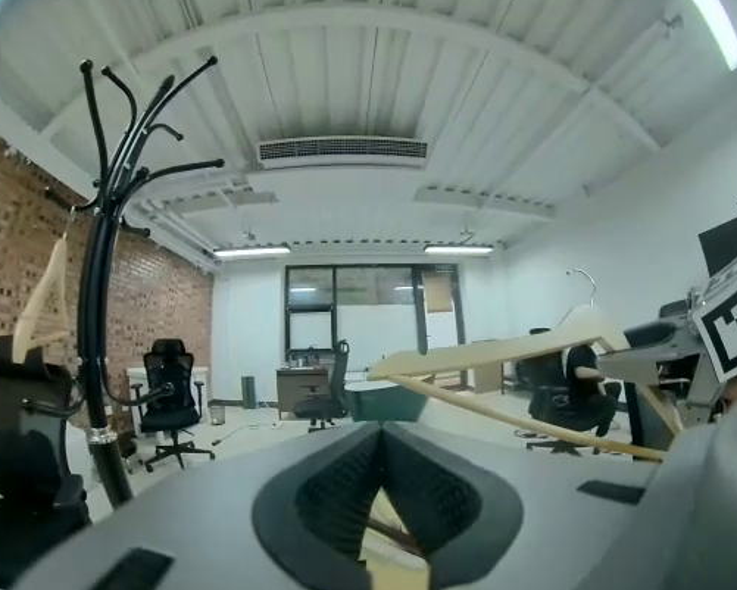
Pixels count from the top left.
In camera coordinates, the point at (x=196, y=455) has a depth of 1.9 metres.
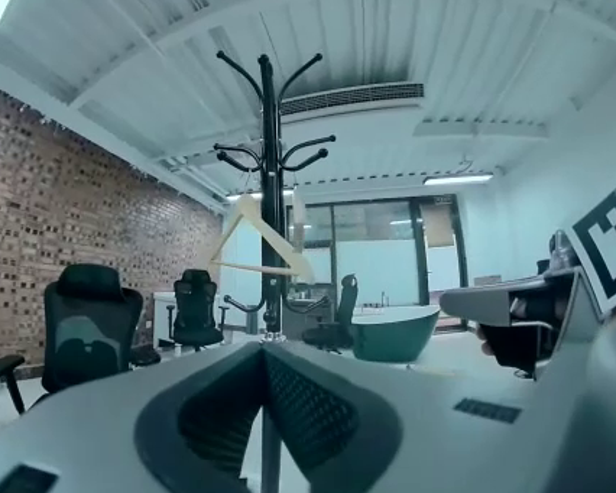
In camera coordinates, the point at (x=187, y=340) has a depth of 2.1 metres.
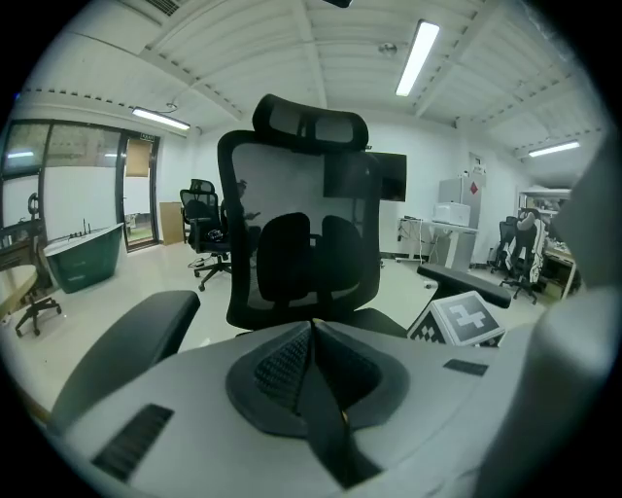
In camera coordinates, the point at (x=199, y=289) has a depth of 1.4 metres.
